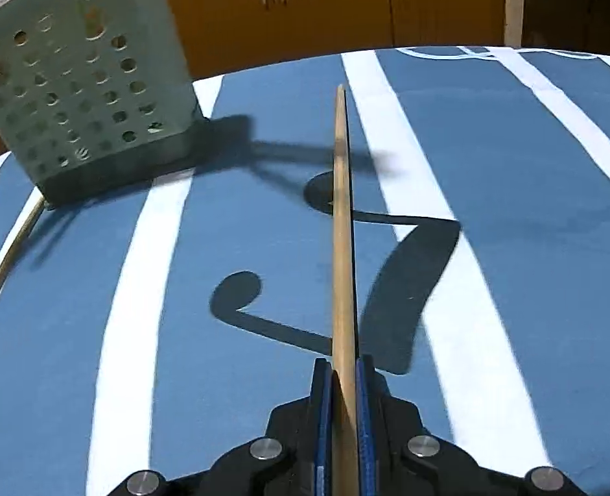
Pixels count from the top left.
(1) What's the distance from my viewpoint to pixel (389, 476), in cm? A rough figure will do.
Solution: I'd say 6 cm.
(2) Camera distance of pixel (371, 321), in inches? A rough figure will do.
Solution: The depth is 6 in.
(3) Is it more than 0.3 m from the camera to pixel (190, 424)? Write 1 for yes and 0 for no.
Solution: 0
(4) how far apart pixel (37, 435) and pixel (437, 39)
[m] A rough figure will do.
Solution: About 1.50 m, straight-line.
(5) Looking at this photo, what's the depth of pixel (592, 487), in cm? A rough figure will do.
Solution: About 8 cm.
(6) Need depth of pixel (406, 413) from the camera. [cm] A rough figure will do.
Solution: Looks like 8 cm.
